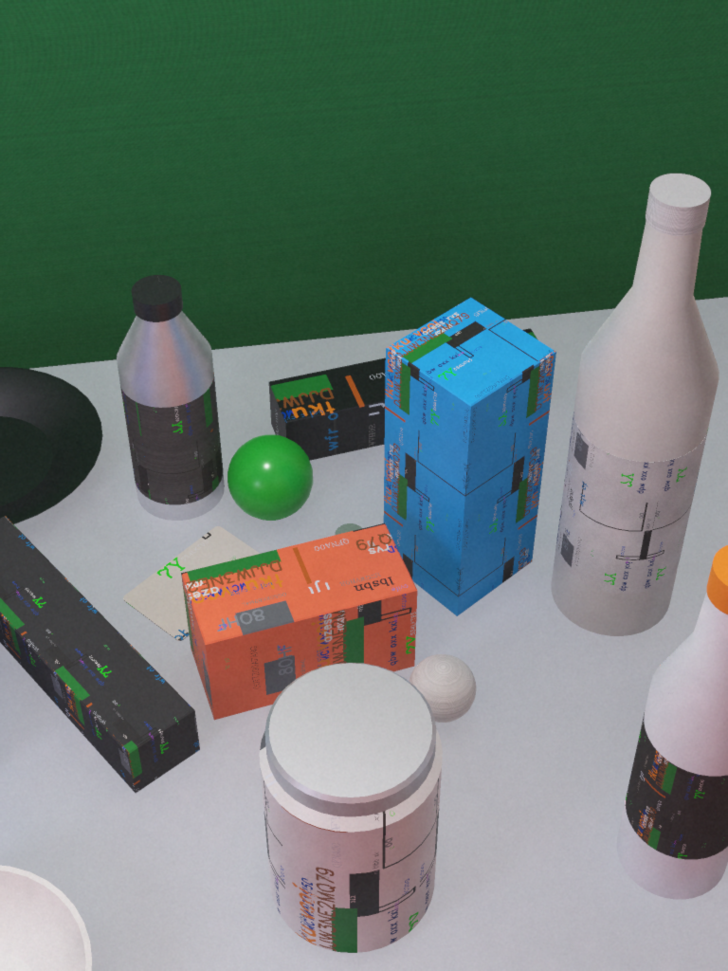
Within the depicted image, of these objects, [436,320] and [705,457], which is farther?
[705,457]

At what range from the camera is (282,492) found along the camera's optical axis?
3.162ft

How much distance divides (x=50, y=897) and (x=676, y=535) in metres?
0.405

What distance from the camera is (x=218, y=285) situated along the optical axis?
123.2 centimetres

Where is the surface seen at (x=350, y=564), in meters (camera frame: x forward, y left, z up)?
(0.876, 0.008, -0.046)

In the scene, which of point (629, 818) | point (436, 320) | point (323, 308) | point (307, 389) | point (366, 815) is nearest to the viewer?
point (366, 815)

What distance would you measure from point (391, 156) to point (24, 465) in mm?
379

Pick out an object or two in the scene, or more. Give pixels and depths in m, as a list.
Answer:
- jar (351, 806): 0.683 m

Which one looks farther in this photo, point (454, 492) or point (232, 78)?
point (232, 78)

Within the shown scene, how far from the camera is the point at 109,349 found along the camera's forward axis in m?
1.260

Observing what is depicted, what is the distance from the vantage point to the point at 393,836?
70.4cm

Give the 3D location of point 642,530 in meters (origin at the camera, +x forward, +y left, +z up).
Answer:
(0.862, -0.160, -0.026)

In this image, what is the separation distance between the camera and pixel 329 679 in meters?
0.730

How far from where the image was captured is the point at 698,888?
79.5 cm

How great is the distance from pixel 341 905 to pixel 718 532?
1.296 ft

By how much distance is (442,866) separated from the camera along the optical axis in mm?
815

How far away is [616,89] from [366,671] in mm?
617

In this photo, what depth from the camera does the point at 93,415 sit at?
41.17 inches
